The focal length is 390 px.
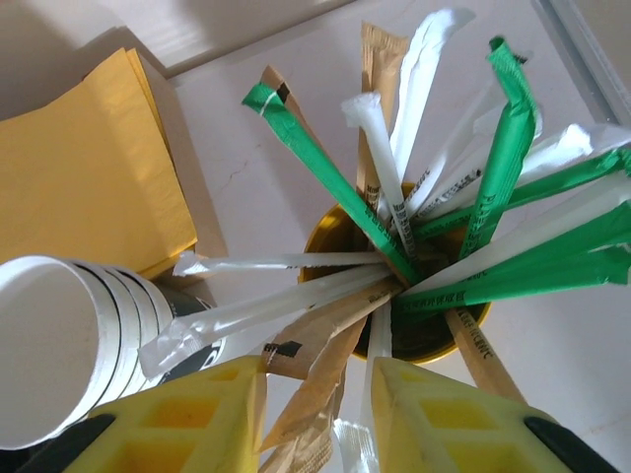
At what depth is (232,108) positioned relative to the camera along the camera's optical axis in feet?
1.232

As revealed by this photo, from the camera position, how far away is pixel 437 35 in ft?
0.414

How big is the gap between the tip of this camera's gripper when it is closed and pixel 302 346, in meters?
0.026

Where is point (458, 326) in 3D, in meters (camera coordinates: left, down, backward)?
(-0.066, 0.041, -0.175)

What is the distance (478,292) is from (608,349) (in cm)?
16.1

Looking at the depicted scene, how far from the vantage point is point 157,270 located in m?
0.289

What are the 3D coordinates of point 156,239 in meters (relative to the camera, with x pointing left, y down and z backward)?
(0.120, 0.003, -0.294)

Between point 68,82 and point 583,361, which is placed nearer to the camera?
point 583,361

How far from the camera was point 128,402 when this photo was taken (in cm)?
6.8

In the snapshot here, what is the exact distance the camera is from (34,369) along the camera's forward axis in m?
0.217

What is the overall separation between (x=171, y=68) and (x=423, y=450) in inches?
17.52

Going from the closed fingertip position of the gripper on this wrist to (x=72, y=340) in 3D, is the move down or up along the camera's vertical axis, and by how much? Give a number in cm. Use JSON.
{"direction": "down", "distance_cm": 3.3}

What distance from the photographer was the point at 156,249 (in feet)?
0.957

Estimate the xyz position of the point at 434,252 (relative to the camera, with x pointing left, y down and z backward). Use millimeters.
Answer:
(-79, 11, -253)

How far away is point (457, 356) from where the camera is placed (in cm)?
28.0

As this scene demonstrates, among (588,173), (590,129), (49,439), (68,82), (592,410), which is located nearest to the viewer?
(590,129)

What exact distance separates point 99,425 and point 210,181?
1.042 ft

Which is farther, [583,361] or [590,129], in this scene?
[583,361]

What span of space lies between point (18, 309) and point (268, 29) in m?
0.338

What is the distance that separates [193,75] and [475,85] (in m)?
0.274

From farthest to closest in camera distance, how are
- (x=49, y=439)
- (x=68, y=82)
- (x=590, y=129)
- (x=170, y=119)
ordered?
(x=68, y=82) > (x=170, y=119) > (x=49, y=439) > (x=590, y=129)

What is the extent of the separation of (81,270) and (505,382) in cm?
19.1

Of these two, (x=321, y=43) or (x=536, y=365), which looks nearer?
(x=536, y=365)

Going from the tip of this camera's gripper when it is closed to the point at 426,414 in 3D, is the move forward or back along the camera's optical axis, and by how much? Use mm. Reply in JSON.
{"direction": "back", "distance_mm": 23}

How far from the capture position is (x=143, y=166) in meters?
0.315

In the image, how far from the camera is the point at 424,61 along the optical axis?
13.5 cm

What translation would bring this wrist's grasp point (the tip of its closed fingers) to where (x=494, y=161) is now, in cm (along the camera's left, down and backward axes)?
(-6.0, -5.9, -3.7)
